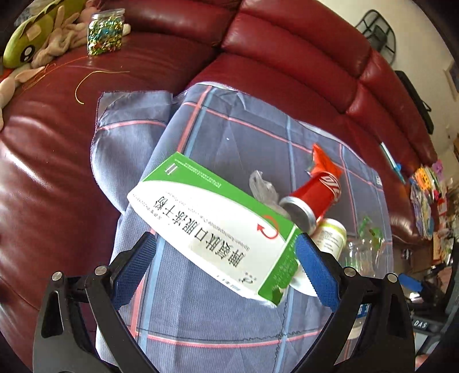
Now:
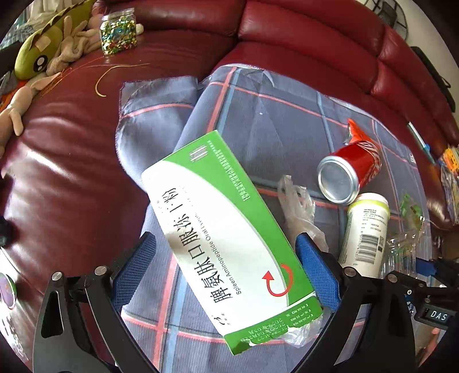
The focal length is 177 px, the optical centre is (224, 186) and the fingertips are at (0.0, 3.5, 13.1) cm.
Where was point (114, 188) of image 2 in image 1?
[88, 202]
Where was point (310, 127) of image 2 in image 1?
[274, 153]
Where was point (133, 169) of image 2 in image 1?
[106, 185]
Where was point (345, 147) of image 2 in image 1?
[305, 184]
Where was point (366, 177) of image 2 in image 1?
[324, 211]
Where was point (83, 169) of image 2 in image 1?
[60, 180]
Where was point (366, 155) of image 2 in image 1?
[326, 191]
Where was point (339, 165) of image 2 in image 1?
[297, 206]
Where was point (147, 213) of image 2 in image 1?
[118, 225]
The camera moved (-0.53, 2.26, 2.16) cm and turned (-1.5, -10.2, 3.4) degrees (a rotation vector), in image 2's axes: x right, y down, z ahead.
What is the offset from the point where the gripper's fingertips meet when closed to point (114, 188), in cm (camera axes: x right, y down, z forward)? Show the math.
Same point in image 1: (88, 202)
Lens distortion: too large to triangulate
Depth ~ 19.6 cm
Right of the camera ~ -14.2 cm
Down from the camera ~ 0.3 cm
From the fingertips = (right, down, depth) - fingertips = (-14.2, 0.3, 19.6) - (0.0, 3.5, 13.1) = (-14.2, -3.2, 6.5) cm
Is that point where the fingertips would close? no
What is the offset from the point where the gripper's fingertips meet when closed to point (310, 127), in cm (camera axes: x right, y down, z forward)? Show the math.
Same point in image 1: (274, 153)
Lens distortion: too large to triangulate
Depth ~ 23.7 cm
Right of the camera ~ 13.2 cm
Down from the camera ~ -9.0 cm
From the fingertips = (right, down, depth) - fingertips = (13.2, -9.0, 23.7) - (0.0, 3.5, 13.1) = (13.2, -12.5, 10.6) cm
Is that point where the fingertips would close? no
